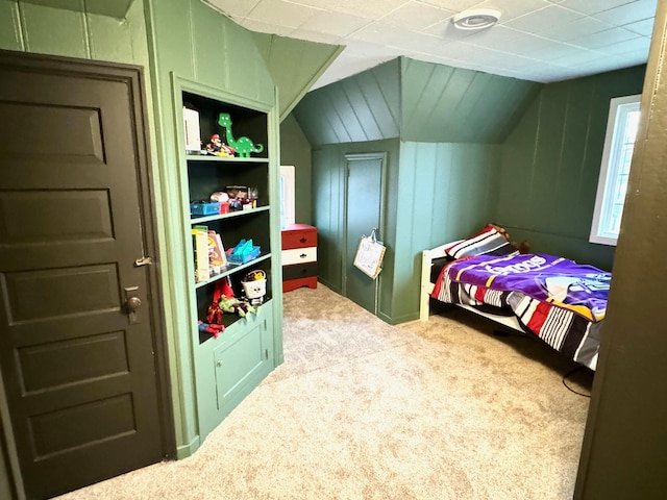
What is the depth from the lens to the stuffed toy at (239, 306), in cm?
221.3
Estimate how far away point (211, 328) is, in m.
2.02
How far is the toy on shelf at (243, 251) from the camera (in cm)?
229.6
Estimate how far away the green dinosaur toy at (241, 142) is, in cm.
216.6
